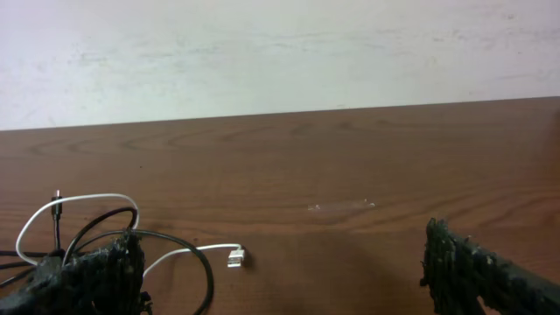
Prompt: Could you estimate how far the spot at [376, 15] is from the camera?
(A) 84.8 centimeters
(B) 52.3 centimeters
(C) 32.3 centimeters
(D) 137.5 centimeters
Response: (B)

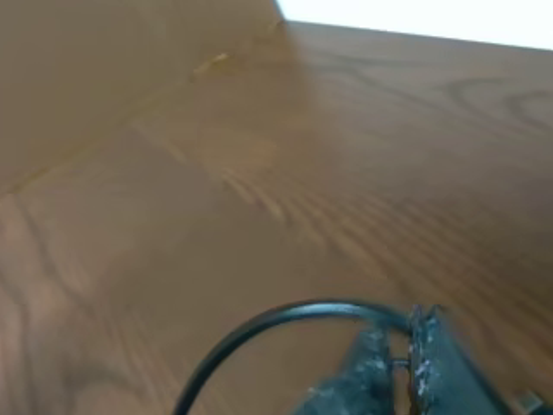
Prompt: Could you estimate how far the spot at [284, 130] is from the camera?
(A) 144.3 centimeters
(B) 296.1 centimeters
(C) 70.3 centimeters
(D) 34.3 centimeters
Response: (C)

